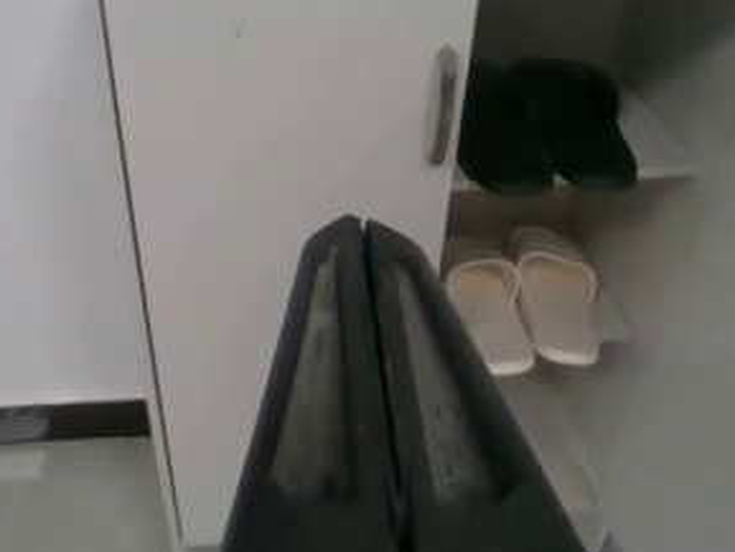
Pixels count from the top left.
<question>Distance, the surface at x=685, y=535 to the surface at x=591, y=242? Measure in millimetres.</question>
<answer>~339 millimetres</answer>
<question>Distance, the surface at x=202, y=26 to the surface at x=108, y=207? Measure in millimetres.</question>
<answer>~424 millimetres</answer>
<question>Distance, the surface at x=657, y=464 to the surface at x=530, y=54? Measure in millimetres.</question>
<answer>~466 millimetres</answer>
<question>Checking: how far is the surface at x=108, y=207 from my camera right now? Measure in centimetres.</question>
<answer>~92.6 centimetres</answer>
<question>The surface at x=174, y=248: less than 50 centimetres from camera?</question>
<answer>nope</answer>
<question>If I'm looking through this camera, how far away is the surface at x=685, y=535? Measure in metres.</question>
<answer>~0.888 metres</answer>
